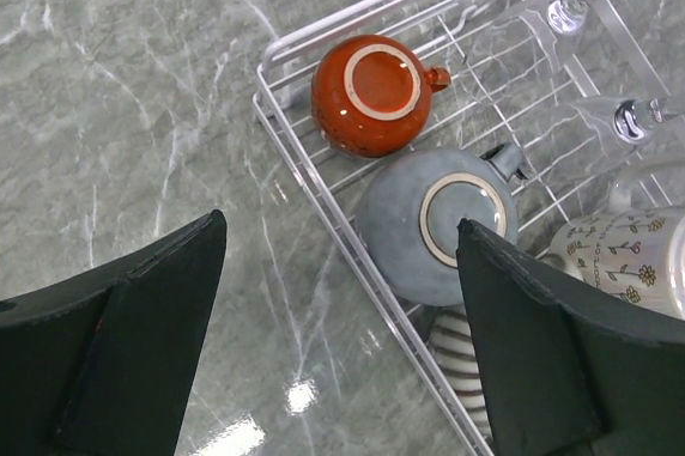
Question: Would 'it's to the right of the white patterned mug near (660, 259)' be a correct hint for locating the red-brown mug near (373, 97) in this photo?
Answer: no

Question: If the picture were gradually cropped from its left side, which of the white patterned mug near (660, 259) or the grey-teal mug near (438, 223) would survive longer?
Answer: the white patterned mug

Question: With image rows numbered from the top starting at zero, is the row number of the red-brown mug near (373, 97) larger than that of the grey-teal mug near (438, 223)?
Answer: no

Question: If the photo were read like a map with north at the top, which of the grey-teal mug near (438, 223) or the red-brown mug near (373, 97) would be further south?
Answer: the grey-teal mug

